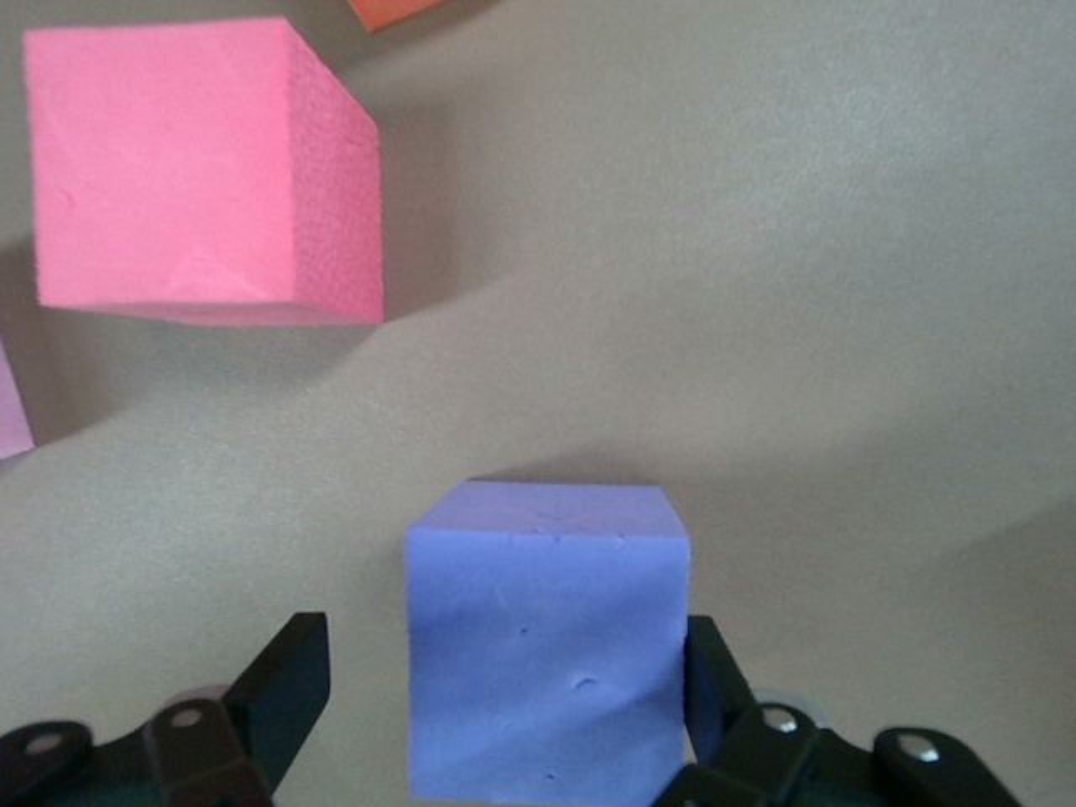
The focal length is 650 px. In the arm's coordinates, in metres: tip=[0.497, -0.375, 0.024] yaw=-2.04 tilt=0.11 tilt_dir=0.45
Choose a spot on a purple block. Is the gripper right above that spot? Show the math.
Purple block: at (547, 646)
Spot straight below the gripper: (502, 657)
Error right in the picture ≈ 0.013 m
Error up in the picture ≈ 0.013 m
Picture right, in the arm's axes = (cos(yaw), sin(yaw)) = (cos(-2.04), sin(-2.04)) = (-0.452, -0.892)
Picture up, in the arm's axes = (-sin(yaw), cos(yaw)) = (0.892, -0.452)
Move = error right × picture right + error up × picture up = 0.013 × (-0.452, -0.892) + 0.013 × (0.892, -0.452) = (0.006, -0.017) m
Target = tip + move = (0.497, -0.375) + (0.006, -0.017) = (0.503, -0.392) m
Distance to move = √(0.006² + (-0.017)²) = 0.018 m
Lined up (within 0.02 m)? 0.018 < 0.02, so yes
